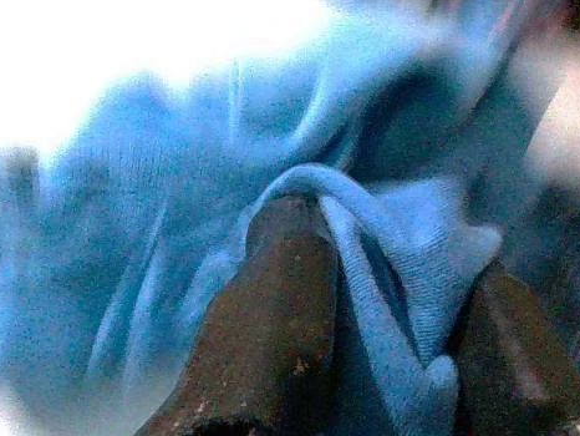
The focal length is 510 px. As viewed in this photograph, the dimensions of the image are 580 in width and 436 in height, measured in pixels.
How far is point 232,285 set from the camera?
6.8cm

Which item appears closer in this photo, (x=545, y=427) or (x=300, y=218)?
(x=545, y=427)

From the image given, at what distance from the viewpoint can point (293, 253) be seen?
0.07 meters

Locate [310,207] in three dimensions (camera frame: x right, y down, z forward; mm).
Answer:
(3, -2, 85)

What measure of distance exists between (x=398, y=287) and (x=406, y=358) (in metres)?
0.01

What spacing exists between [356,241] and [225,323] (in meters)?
0.02

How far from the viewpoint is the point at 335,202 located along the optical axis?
0.09 metres

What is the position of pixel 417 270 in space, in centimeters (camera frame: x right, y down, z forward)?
(1.9, 0.8, 7.2)

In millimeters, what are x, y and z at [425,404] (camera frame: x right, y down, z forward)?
(18, 24, 64)

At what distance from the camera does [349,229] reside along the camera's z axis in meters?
0.08

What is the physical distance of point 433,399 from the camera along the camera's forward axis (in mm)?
65

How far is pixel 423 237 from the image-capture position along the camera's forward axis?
2.89 inches

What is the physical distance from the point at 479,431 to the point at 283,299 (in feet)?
0.10

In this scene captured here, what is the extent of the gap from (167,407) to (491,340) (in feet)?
0.14

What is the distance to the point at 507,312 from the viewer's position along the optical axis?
0.212 ft

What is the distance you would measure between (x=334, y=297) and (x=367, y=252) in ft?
0.05

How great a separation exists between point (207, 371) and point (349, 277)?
2.3 cm

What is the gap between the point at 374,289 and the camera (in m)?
0.07

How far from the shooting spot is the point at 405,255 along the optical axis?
0.241 ft
